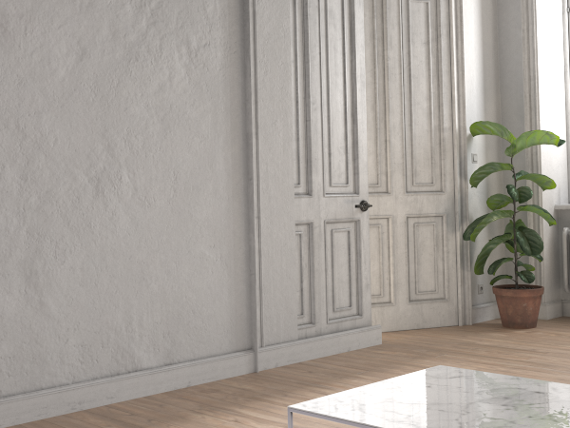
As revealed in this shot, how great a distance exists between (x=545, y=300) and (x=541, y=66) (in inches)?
76.7

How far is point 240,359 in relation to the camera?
5096 mm

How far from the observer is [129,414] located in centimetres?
423

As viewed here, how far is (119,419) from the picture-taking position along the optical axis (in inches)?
162

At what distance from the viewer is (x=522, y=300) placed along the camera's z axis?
6551mm

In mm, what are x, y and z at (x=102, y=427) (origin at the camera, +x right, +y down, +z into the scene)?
(-861, 1002, 3990)

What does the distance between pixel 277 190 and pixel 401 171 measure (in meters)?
1.59

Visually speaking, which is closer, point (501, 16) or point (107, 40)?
point (107, 40)

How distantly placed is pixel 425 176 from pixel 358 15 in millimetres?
1464

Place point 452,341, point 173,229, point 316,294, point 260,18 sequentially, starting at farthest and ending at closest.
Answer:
point 452,341 → point 316,294 → point 260,18 → point 173,229

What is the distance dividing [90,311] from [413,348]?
244 centimetres

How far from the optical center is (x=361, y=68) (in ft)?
19.7

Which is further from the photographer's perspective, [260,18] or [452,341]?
[452,341]

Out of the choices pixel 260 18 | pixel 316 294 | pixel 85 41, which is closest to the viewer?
pixel 85 41

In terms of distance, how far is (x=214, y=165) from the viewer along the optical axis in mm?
4986

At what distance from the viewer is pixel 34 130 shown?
4.15 metres

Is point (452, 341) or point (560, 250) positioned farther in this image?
point (560, 250)

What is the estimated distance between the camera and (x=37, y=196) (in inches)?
164

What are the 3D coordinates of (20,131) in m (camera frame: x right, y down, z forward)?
(-1.30, -0.40, 4.10)

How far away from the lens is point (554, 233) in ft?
23.6

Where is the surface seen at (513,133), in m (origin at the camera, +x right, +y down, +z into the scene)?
(1.95, -0.69, 7.21)

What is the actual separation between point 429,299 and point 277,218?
193cm

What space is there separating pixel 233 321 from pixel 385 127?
7.45 ft
